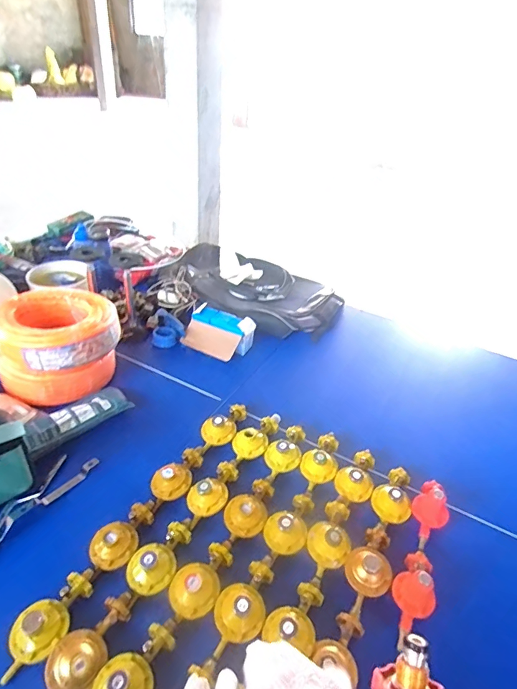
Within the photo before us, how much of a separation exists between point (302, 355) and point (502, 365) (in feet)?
2.580

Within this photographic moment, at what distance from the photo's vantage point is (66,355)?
1.024 m

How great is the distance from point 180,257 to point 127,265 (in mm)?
512

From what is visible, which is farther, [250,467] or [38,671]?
[250,467]

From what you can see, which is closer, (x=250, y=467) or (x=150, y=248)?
(x=250, y=467)

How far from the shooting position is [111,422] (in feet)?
3.442

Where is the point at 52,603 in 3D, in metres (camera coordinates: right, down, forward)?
(-0.335, 0.423, 0.689)

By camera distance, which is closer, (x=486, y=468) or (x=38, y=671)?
(x=38, y=671)

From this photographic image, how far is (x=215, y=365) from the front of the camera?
1312mm

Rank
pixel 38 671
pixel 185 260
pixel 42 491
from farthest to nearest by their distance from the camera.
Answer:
pixel 185 260
pixel 42 491
pixel 38 671

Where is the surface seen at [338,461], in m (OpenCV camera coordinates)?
(0.193, 0.281, 1.017)

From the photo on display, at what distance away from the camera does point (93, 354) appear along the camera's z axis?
42.35 inches

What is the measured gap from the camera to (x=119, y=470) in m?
0.946

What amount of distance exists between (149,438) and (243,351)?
1.430 ft

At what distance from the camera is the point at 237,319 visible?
53.21 inches

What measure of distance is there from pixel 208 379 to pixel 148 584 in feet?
2.089

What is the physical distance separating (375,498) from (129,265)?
3.019 feet

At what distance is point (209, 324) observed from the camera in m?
1.359

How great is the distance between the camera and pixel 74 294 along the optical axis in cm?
120.0

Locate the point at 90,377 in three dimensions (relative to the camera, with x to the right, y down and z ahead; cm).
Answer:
(-44.2, 8.6, 111.4)

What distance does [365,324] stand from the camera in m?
1.612

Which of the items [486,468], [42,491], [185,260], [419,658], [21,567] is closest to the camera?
[419,658]

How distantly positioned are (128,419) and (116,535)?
33.7 centimetres
